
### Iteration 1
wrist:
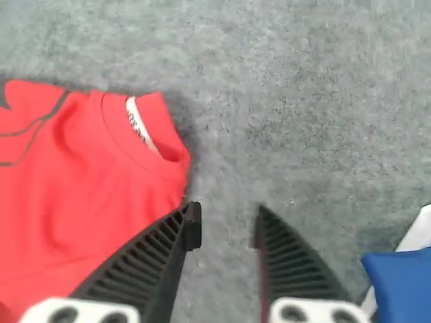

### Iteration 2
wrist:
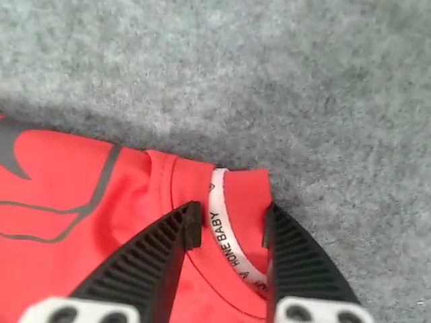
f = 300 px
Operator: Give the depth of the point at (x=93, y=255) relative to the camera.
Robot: Around 134 millimeters
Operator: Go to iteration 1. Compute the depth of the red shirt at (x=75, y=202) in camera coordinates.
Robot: Around 207 millimeters
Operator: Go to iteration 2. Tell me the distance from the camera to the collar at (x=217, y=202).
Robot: Around 125 millimeters
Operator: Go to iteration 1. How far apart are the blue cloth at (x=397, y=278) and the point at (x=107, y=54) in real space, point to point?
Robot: Around 258 millimeters
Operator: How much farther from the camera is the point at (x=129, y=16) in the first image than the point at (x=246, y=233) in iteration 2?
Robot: 108 millimeters
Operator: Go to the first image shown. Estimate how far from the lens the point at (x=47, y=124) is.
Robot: Around 211 millimeters
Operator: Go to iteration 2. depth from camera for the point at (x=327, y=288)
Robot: Around 83 millimeters
